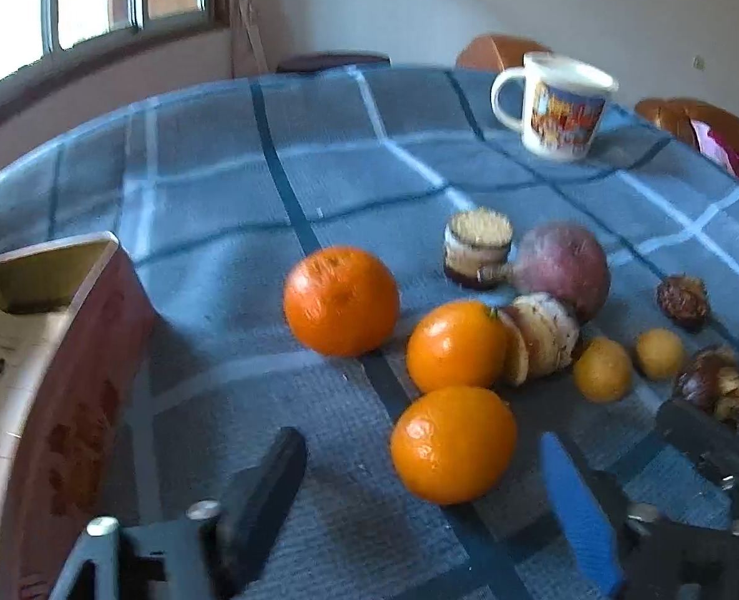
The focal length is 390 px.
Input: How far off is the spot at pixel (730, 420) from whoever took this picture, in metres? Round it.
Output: 0.08m
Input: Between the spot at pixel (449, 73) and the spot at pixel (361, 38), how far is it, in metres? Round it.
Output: 2.19m
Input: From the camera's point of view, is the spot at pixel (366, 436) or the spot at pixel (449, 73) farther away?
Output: the spot at pixel (449, 73)
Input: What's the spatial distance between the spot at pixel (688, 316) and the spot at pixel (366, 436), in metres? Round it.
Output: 0.19m
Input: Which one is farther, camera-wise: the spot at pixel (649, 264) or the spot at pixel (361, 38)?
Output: the spot at pixel (361, 38)
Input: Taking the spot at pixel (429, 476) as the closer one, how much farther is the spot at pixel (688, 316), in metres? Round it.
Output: 0.06m
